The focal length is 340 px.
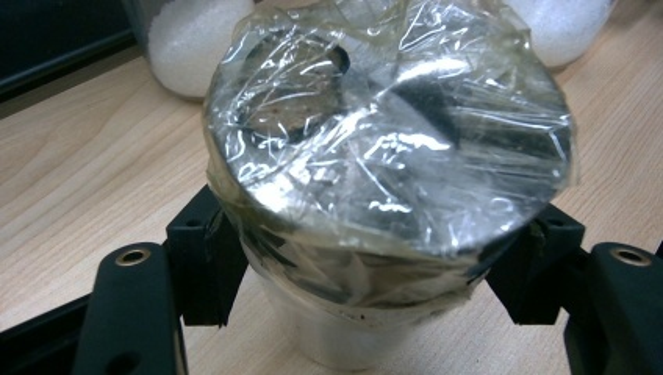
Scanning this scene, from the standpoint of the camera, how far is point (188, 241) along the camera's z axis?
7.3cm

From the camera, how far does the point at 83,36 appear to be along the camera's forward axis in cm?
23.6

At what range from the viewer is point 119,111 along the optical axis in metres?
0.213

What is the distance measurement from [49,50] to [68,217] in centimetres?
13.4

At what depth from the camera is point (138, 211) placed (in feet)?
0.578

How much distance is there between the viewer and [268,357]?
0.142 metres

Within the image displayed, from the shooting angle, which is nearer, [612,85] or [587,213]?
[587,213]

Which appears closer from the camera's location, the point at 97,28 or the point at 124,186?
the point at 124,186

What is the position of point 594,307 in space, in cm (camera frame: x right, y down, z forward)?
(4.8, 2.2, 6.1)

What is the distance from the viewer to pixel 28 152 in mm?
194

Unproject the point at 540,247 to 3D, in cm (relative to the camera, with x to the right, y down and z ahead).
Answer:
(4.5, 1.3, 7.3)

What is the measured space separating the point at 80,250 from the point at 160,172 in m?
0.054

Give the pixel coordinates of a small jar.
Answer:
[368,194]

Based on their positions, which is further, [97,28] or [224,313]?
[97,28]

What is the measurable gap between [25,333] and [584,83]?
315 mm

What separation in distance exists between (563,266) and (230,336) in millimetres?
128

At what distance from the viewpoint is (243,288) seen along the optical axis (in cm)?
15.7

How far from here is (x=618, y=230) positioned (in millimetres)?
180
